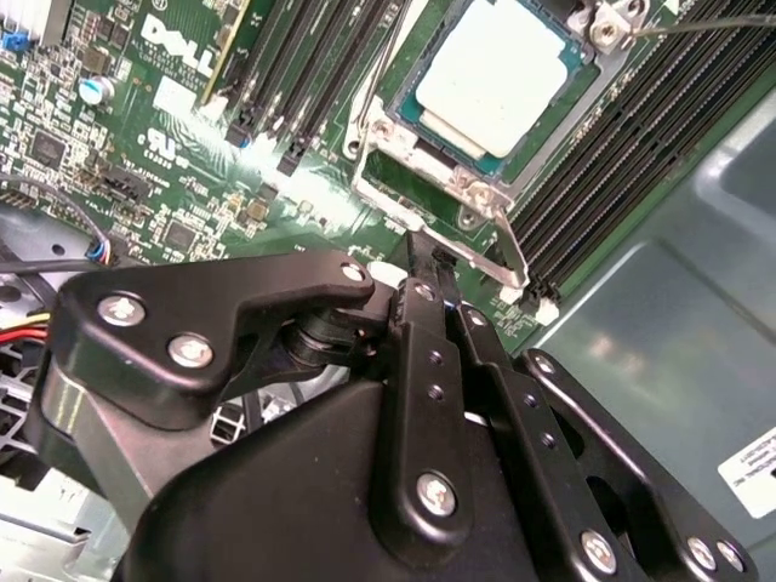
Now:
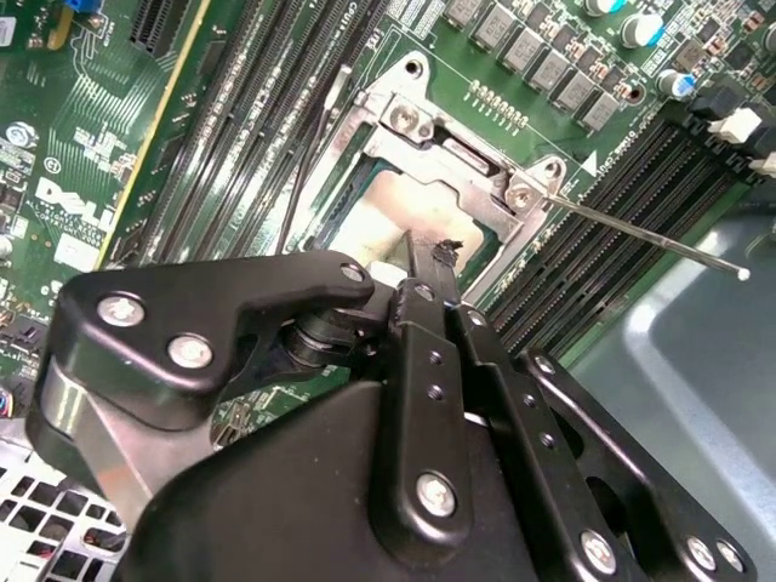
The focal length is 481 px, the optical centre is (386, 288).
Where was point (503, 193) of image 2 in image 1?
[588, 29]
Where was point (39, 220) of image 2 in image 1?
[142, 61]
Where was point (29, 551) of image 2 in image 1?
hidden
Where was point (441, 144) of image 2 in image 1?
out of view
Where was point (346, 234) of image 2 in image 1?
[436, 70]
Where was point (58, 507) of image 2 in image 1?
hidden
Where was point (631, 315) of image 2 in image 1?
[700, 170]
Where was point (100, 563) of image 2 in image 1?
hidden
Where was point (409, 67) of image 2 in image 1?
out of view
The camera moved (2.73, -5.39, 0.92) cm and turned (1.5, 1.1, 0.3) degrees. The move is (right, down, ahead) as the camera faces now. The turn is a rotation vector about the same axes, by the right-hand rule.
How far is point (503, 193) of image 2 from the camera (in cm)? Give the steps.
Match in image 1: (588, 29)
Lens distortion: small
Without the rotation = (588, 29) rotated by (-1.5, -1.1, -0.3) degrees = (573, 46)
Disparity in y = 46 - 193 = -147 px
Pixels from centre = 46 - 288 = -242 px
Depth = (focal length * move down - pixels from centre * move ahead) / disparity = (481 * (-5.39) - (-242) * 0.92) / (-147) = (-2592.59 - (-222.64)) / (-147) = -2369.95 / (-147) = 16.1 cm
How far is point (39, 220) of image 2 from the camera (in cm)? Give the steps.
Match in image 1: (142, 61)
Lens distortion: small
Without the rotation = (142, 61) rotated by (-1.5, -1.1, -0.3) degrees = (132, 75)
Disparity in y = 75 - 220 = -145 px
Pixels from centre = 75 - 288 = -213 px
Depth = (focal length * move down - pixels from centre * move ahead) / disparity = (481 * (-5.39) - (-213) * 0.92) / (-145) = (-2592.59 - (-195.96)) / (-145) = -2396.63 / (-145) = 16.5 cm
